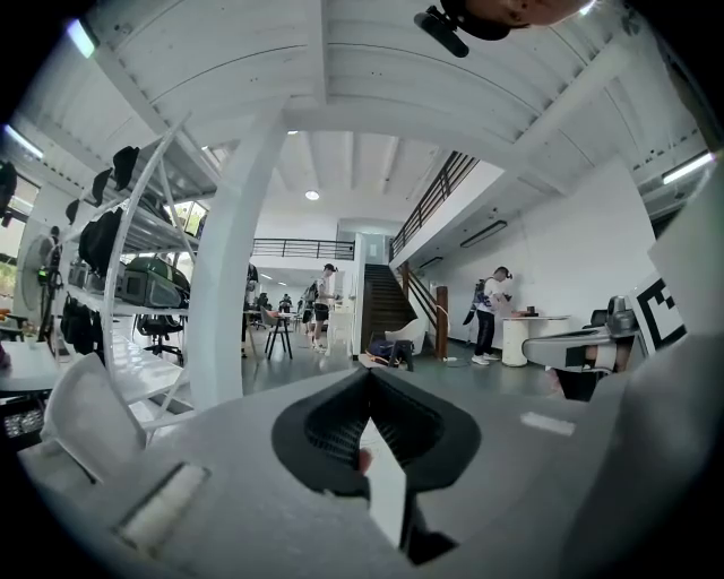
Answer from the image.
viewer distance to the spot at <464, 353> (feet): 9.6
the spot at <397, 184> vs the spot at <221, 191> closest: spot at <221, 191>
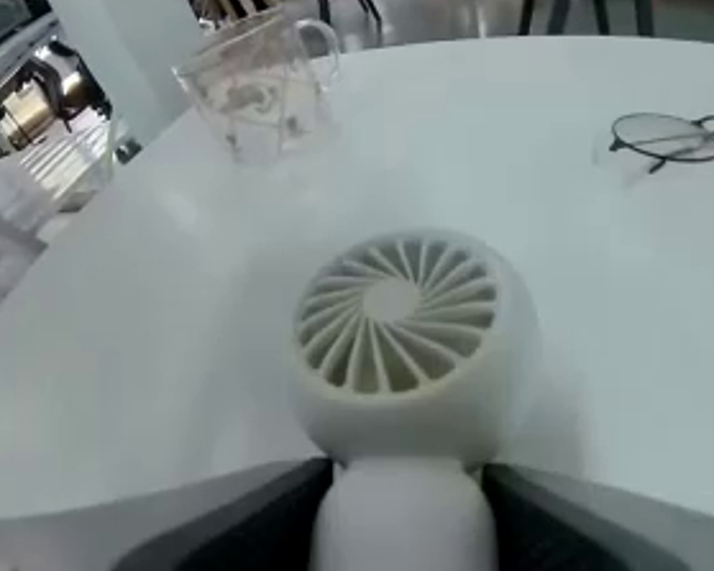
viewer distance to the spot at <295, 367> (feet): 0.3
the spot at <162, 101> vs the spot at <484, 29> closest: spot at <162, 101>
